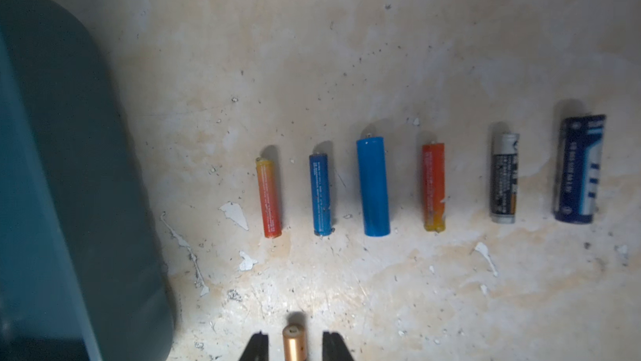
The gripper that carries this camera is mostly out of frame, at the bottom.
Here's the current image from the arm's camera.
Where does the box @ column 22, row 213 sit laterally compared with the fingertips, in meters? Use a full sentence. The side offset from the fingertips to the box @ column 22, row 213 works out to 0.18 meters to the left.
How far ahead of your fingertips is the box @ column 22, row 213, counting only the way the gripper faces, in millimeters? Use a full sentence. In the gripper's forward direction, the gap from the tips to the box @ column 22, row 213 measures 92 millimeters.
